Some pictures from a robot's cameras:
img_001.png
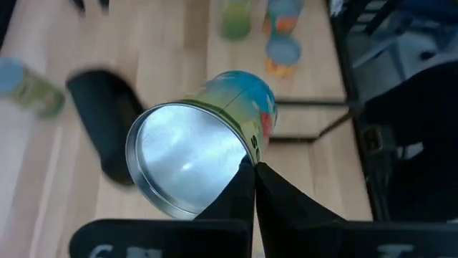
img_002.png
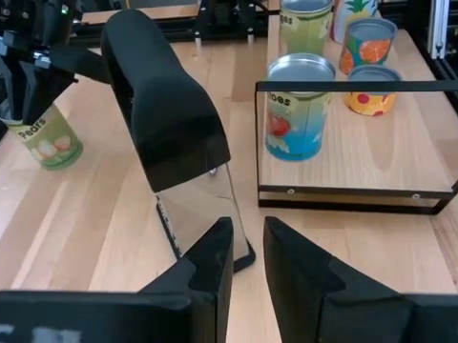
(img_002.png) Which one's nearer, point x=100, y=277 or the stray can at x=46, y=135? Between point x=100, y=277 and the stray can at x=46, y=135, the lens is nearest to point x=100, y=277.
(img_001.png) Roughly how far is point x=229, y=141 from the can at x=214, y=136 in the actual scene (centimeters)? Measured point to point, point x=229, y=141 and the can at x=214, y=136 are 0.8 centimetres apart.
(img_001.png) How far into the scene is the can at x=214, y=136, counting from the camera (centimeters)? The can at x=214, y=136 sits 12.1 centimetres from the camera.
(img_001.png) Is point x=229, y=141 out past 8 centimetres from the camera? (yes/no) Yes
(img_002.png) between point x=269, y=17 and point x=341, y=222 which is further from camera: Comparing point x=269, y=17 with point x=341, y=222, the object at greater depth is point x=269, y=17.
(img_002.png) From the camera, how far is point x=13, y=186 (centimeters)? The estimated depth of point x=13, y=186 from the camera is 42.7 centimetres.
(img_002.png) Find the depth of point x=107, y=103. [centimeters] The camera depth at point x=107, y=103 is 53.3 centimetres.
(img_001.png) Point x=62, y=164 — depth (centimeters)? Measured from the camera, point x=62, y=164 is 40.6 centimetres away.
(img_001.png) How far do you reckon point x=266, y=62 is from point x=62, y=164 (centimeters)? Taking depth into account, point x=266, y=62 and point x=62, y=164 are 40.6 centimetres apart.
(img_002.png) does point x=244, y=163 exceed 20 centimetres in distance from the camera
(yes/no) Yes
